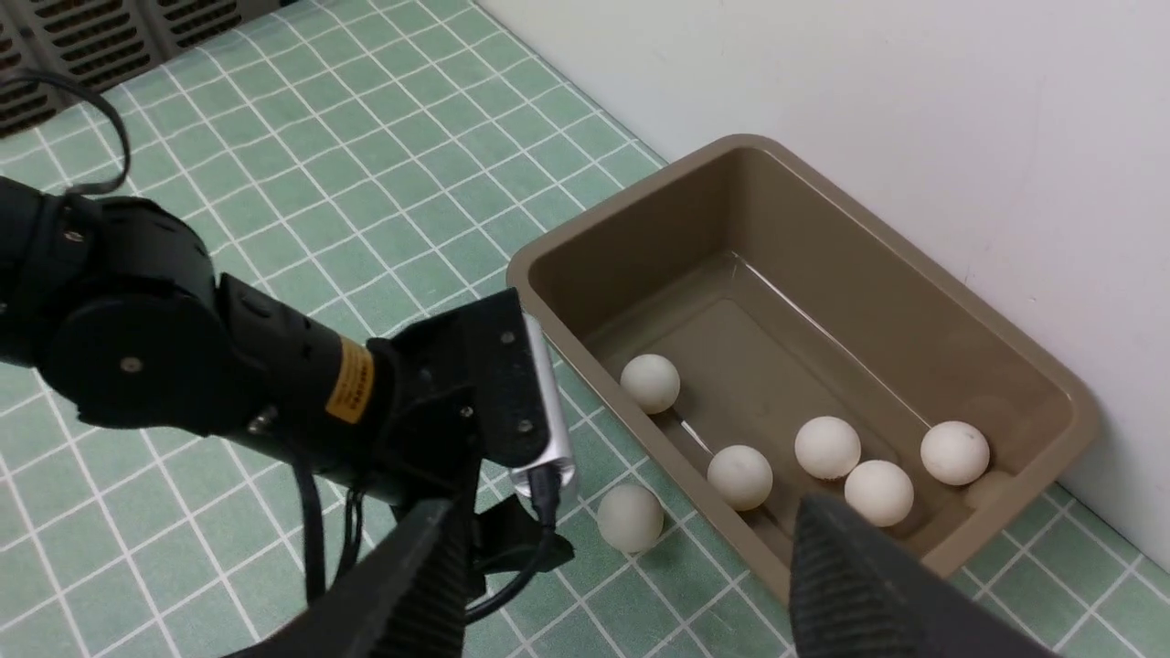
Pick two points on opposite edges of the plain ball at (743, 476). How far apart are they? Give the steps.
True span ≈ 4.0 cm
Opposite edges: (721, 449), (763, 502)
Span in pixels = sqrt((763 - 721)^2 + (502 - 449)^2) = 68 px
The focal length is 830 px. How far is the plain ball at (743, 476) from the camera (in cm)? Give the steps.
Depth = focal length * true span / span in pixels = 830 * 4.0 / 68 = 48.8 cm
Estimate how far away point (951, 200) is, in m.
0.496
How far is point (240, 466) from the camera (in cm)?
53.0
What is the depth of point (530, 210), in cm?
66.8
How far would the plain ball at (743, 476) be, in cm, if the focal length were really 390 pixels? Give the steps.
Depth = focal length * true span / span in pixels = 390 * 4.0 / 68 = 22.9 cm
